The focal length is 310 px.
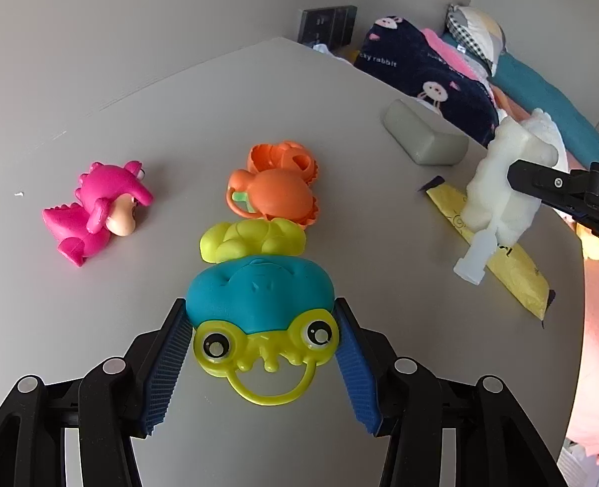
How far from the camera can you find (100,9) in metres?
0.149

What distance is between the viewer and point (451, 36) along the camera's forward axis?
1271mm

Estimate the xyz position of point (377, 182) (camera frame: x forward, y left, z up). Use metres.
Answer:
(0.225, -0.060, 0.045)

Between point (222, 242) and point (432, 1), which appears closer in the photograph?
point (222, 242)

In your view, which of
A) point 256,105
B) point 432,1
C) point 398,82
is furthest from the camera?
point 432,1

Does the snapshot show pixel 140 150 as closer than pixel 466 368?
No

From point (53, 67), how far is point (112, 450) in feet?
0.837

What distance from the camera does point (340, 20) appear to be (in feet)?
1.409

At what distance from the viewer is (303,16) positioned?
360mm

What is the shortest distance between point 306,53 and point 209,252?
0.328 m

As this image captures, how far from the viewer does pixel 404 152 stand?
0.256 meters

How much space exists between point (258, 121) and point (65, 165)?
0.161m

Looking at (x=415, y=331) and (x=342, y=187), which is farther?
(x=342, y=187)

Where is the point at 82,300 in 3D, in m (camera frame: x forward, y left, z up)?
(0.134, 0.115, -0.032)

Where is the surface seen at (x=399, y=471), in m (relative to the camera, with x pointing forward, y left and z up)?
(0.047, -0.021, -0.045)

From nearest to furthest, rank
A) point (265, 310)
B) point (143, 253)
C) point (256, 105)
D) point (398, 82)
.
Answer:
point (265, 310) → point (143, 253) → point (256, 105) → point (398, 82)

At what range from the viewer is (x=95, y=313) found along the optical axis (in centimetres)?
13.2

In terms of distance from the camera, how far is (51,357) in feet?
0.370

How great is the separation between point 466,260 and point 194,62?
1.019 ft

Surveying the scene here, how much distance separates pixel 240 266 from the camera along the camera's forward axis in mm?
106

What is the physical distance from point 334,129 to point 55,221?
221 mm

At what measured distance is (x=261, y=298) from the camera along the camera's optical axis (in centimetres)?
9.8

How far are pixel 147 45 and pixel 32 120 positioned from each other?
124 mm
